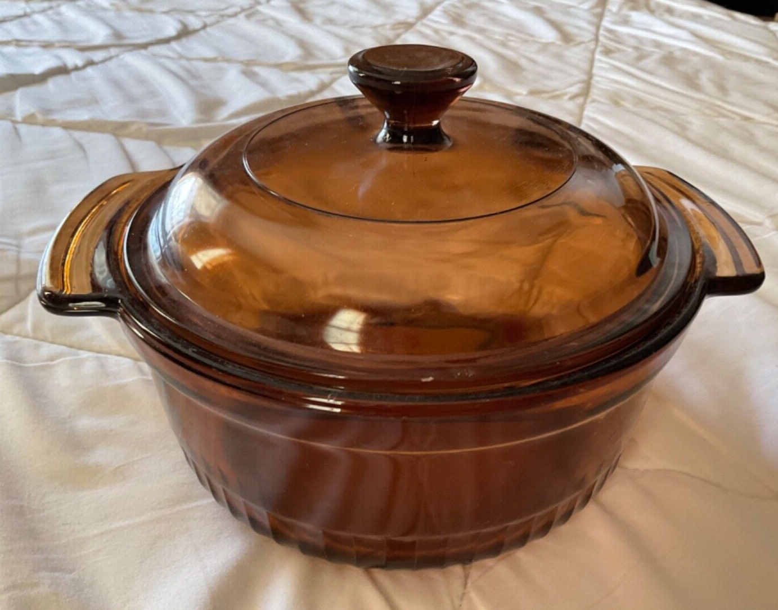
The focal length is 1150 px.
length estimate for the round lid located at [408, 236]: 20 cm.
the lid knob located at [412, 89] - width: 4 cm.
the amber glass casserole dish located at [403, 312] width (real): 27 cm.
